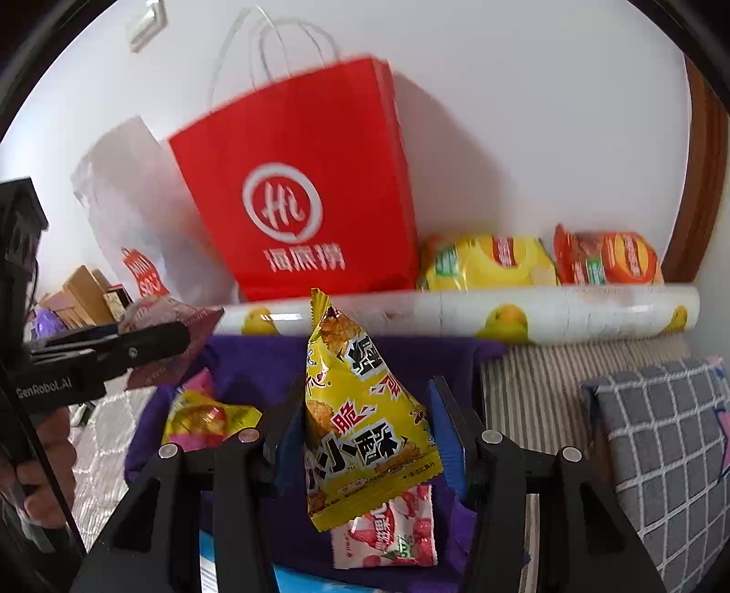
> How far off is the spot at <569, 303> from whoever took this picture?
21.5 cm
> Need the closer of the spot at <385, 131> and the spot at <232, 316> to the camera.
the spot at <385, 131>
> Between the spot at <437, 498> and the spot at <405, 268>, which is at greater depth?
the spot at <405, 268>
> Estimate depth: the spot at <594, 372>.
21.4 cm
